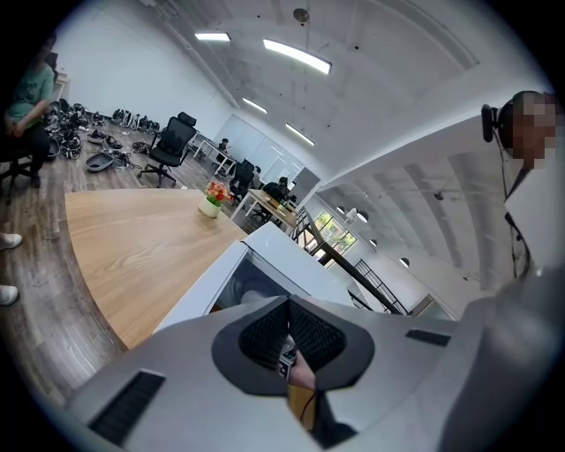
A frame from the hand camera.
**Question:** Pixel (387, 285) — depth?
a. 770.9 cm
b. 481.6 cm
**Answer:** b

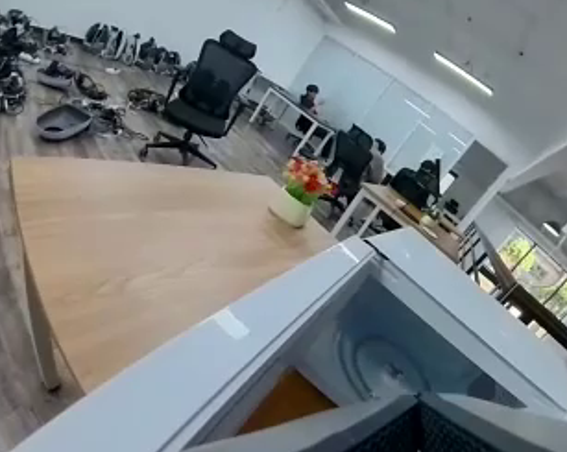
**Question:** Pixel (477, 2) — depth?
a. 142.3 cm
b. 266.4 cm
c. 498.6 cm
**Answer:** b

